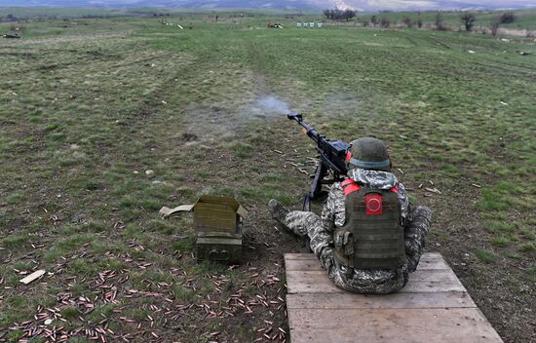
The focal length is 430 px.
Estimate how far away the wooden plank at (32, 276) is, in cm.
554.9
